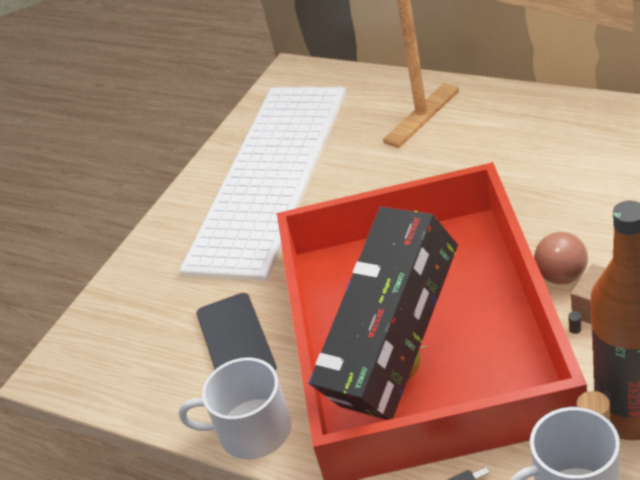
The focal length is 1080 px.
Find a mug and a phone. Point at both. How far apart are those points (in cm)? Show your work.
Mug: at (243, 397), depth ≈ 131.4 cm
Phone: at (233, 331), depth ≈ 140.7 cm
Gap across the image ≈ 7.5 cm
Depth gap = 140.7 − 131.4 = 9.3 cm
Distance = √(gap across the image² + depth gap²) = √(7.5² + 9.3²) = 11.9 cm
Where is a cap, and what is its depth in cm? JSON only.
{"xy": [574, 322], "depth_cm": 129.1}
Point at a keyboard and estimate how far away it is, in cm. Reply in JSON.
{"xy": [264, 185], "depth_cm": 160.6}
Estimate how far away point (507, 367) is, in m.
1.28
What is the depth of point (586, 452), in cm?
113.8
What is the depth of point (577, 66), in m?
1.64
